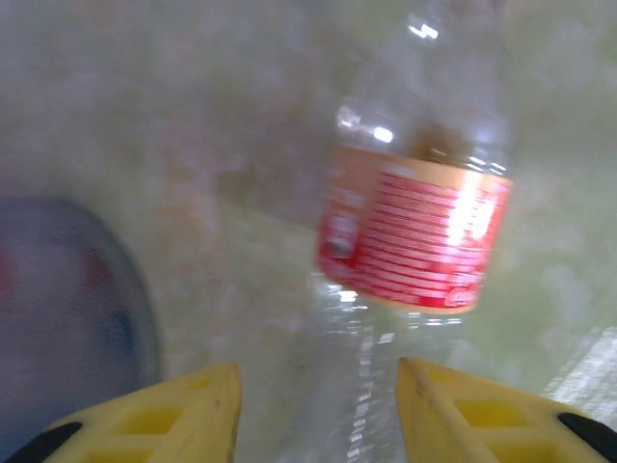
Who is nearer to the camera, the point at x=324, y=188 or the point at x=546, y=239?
the point at x=546, y=239

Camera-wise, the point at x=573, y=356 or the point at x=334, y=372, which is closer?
the point at x=573, y=356

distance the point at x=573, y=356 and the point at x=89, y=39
about 32.1 centimetres

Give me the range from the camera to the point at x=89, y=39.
about 24.3 centimetres

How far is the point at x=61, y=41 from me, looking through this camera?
about 25.5 centimetres

